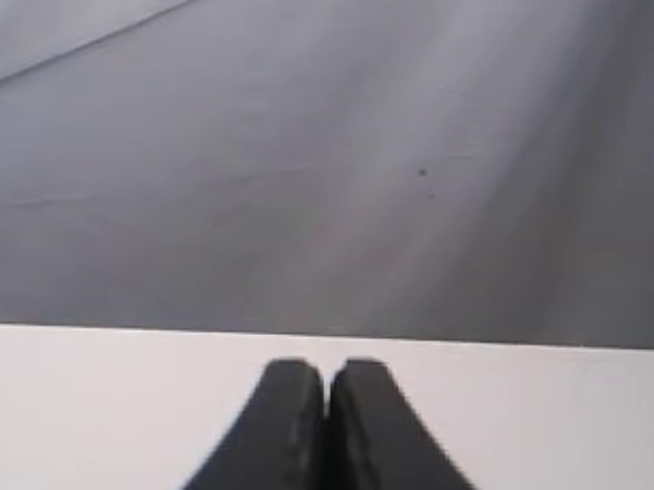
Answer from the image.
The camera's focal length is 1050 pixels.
1. How far back from the lens is the spot at pixel (160, 203)? Report lengths in m.
1.23 m
2. Estimate, in the real 3D scene, the distance from the spot at pixel (160, 203) to the spot at pixel (165, 122). Report lengths in m.
0.10 m
3. Depth estimate for the spot at pixel (165, 122), please. Report lengths in m.
1.18 m
4. What's the z-distance of the spot at pixel (503, 184) from the camera? Report lengths in m.
1.23 m
